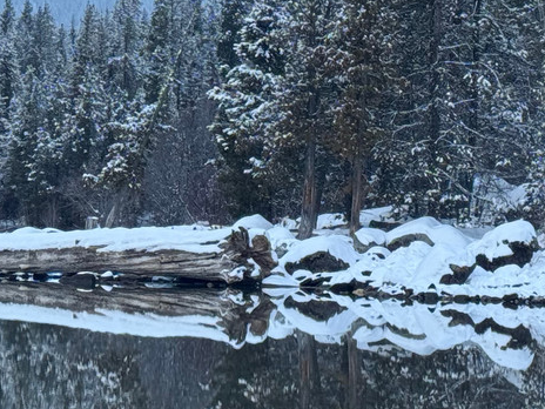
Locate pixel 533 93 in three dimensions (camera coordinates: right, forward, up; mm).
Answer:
(7784, 36396, 3289)

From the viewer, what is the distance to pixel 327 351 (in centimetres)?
1971

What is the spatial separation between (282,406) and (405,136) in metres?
21.9

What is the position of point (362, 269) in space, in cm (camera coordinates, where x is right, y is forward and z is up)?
(232, 3196, -167)

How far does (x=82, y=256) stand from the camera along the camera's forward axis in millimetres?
36029

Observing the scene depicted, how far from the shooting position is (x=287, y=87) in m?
35.2

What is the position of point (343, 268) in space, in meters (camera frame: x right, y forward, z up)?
(1.86, 32.48, -1.66)

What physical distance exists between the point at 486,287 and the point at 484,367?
11.5m

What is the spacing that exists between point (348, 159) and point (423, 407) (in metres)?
20.2

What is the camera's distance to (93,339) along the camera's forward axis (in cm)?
2202

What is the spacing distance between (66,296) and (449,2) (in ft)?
43.9

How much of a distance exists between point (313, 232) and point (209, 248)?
152 inches

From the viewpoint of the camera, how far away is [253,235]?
33457 mm

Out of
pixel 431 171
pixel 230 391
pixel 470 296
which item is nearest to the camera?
pixel 230 391

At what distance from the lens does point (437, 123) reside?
114 ft

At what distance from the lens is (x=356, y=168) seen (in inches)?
1375

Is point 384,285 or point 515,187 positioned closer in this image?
point 384,285

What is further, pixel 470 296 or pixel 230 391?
pixel 470 296

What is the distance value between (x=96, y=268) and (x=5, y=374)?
1825 cm

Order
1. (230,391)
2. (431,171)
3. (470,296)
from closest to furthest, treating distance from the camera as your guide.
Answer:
(230,391), (470,296), (431,171)

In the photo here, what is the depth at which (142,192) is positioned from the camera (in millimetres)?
57502

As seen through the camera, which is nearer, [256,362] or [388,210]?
[256,362]

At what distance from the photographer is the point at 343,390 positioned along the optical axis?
15.8 meters
